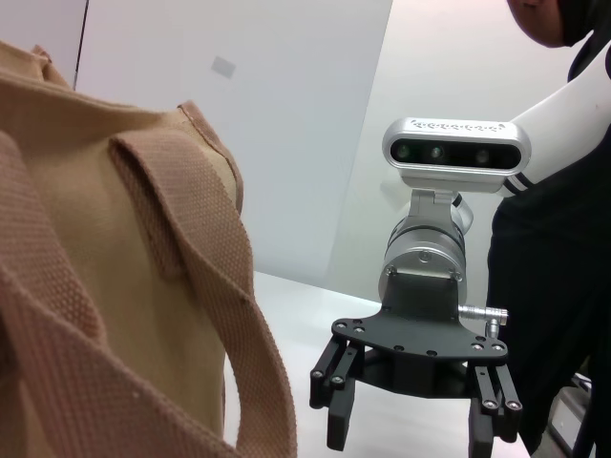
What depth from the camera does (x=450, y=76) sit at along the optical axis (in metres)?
1.375

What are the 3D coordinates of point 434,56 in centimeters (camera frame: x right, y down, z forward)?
(31.5, -40.7, 136.0)

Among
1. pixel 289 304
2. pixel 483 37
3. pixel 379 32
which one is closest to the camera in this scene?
pixel 289 304

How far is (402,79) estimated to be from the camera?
53.76 inches

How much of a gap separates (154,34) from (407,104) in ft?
2.258

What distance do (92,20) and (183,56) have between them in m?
0.138

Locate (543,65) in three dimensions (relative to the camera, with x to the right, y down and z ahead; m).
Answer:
(0.579, -0.395, 1.392)

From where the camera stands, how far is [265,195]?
37.83 inches

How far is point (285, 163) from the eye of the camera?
0.952 m

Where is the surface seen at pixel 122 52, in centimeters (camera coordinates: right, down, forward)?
(-26.4, -26.8, 87.8)

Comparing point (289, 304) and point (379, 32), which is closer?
point (289, 304)

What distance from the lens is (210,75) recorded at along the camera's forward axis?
2.962 feet

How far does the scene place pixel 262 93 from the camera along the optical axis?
3.014 feet

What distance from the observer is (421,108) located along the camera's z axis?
138.4 centimetres

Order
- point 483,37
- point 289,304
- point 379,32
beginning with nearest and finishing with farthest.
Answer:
point 289,304
point 379,32
point 483,37

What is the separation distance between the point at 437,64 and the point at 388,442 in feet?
3.481

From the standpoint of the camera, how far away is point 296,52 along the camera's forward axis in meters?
0.908

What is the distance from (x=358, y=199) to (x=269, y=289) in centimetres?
61.8

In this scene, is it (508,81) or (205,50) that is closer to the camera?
(205,50)

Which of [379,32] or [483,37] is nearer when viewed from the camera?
[379,32]

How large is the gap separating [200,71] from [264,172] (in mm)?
185

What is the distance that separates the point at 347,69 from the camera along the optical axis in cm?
92.4

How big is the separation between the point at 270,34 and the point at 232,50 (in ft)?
0.207
